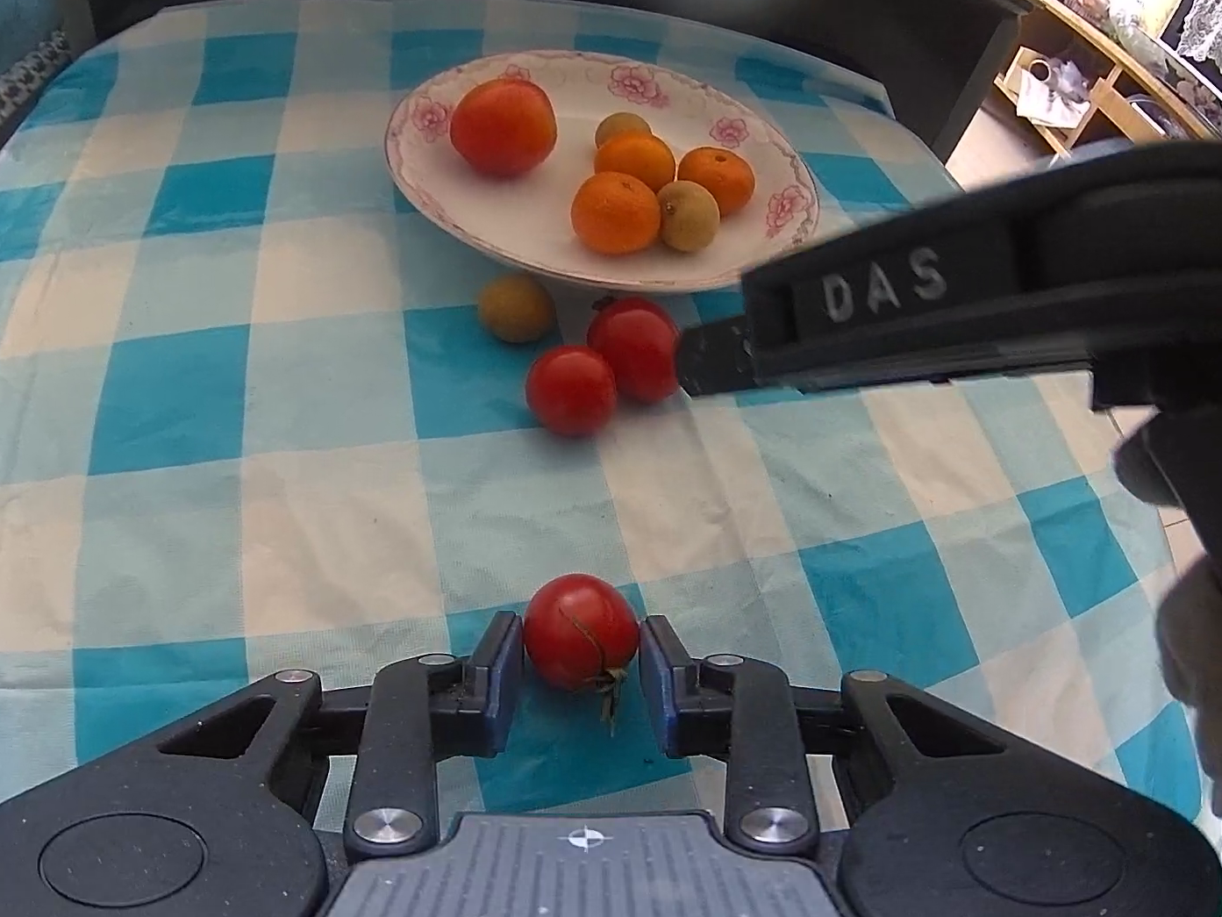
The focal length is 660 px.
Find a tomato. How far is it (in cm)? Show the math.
Pixel: (581, 631)
Edge pixels: (575, 573), (586, 688)
Apparent size = √((586 - 575)² + (688 - 573)²) = 116 px
Physical size ≈ 2.7 cm
Distance from the camera = focal length · physical size / apparent size = 660 · 2.7 / 116 = 15.4 cm
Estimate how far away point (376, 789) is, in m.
0.07
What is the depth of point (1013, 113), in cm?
115.0
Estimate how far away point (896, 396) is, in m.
0.24
